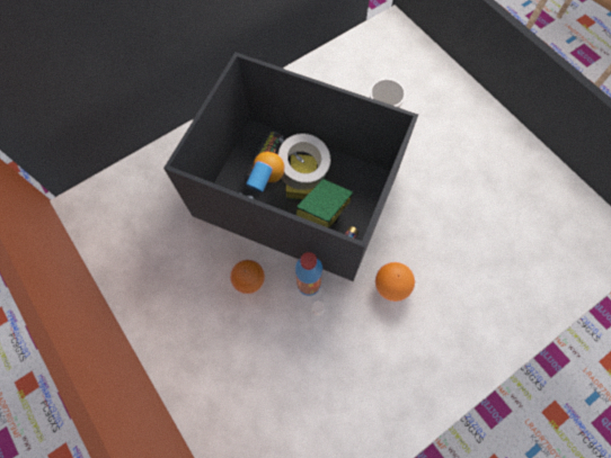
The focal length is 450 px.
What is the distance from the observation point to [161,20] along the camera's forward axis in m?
1.020

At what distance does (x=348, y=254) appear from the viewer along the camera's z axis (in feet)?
2.760

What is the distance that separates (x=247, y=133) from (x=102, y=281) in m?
0.487

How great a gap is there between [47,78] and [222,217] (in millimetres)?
473

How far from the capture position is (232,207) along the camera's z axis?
0.875 meters

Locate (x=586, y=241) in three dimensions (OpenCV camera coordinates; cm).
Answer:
(63.1, 2.8, 100.9)

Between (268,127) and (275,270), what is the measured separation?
374mm

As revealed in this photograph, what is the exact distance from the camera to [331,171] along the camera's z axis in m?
1.081

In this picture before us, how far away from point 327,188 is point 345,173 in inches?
4.89

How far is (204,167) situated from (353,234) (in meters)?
0.359

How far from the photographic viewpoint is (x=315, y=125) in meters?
1.044

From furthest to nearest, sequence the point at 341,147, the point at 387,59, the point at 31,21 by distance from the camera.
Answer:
1. the point at 387,59
2. the point at 341,147
3. the point at 31,21

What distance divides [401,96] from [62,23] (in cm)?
72.3

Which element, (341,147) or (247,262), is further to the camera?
(341,147)

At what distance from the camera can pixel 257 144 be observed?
1.113m

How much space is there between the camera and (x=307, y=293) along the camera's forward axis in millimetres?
946

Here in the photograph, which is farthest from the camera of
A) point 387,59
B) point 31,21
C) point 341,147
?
point 387,59

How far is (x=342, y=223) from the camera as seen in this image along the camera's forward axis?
40.52 inches

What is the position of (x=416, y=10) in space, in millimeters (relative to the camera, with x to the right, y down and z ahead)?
(300, -589, 1227)

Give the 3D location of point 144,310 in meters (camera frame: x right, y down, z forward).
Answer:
(-0.344, 0.174, 0.960)

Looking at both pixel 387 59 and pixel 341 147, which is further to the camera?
pixel 387 59

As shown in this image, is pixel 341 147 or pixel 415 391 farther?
pixel 341 147

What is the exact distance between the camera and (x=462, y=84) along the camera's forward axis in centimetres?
117.9
